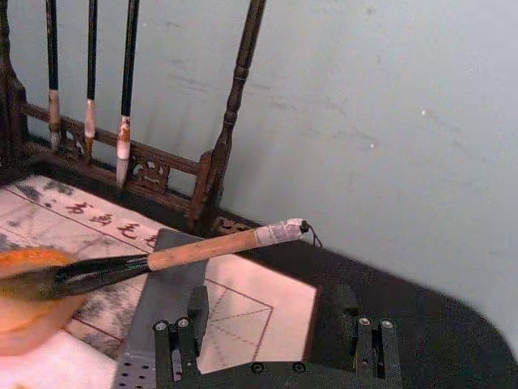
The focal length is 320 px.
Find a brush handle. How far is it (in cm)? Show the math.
Position in the image: (290, 230)
Opposite edges: (147, 261), (304, 227)
Apparent span = sqrt((304 - 147)**2 + (261 - 227)**2) = 161 px
Physical span ~ 11.4 cm
Distance = focal length * physical span / apparent span = 320 * 11.4 / 161 = 22.7 cm
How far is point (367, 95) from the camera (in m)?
0.357
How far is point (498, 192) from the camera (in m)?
0.357
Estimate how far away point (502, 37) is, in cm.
30.2
